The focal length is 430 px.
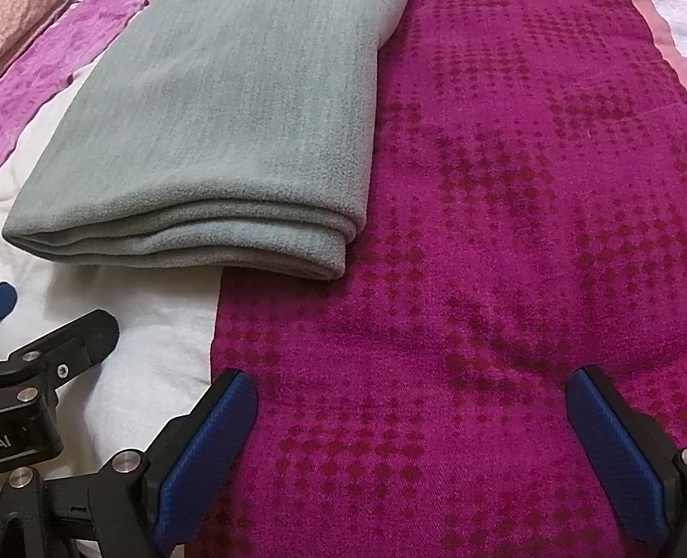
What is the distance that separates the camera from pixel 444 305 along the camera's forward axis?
107 mm

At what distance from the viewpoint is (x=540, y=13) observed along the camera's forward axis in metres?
0.153

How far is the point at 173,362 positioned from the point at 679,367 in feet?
0.470

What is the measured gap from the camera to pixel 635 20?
0.462 feet

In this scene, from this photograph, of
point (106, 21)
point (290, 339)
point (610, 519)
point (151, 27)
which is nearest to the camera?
point (610, 519)

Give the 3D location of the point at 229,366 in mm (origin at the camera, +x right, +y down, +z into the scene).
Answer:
(-33, 25, 116)

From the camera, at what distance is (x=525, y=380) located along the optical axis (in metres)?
0.095

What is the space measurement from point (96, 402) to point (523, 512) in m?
0.134

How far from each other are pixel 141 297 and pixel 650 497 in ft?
0.505

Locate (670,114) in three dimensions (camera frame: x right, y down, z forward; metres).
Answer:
(0.117, -0.060, 0.112)

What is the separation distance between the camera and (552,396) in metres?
0.093

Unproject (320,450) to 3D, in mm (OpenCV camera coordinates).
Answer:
(-7, 42, 99)

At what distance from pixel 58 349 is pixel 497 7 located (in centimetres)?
23.0

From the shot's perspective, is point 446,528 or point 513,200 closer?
point 446,528

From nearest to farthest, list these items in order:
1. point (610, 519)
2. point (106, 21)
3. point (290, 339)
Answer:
point (610, 519)
point (290, 339)
point (106, 21)

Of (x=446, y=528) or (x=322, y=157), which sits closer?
(x=446, y=528)

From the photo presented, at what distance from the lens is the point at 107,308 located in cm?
14.1

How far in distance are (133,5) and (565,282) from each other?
22.26 inches

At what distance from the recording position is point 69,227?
131 mm

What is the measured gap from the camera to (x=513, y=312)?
4.00 inches

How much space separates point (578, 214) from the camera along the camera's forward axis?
0.107 m

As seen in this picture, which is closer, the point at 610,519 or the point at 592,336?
the point at 610,519

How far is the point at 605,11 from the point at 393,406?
202mm
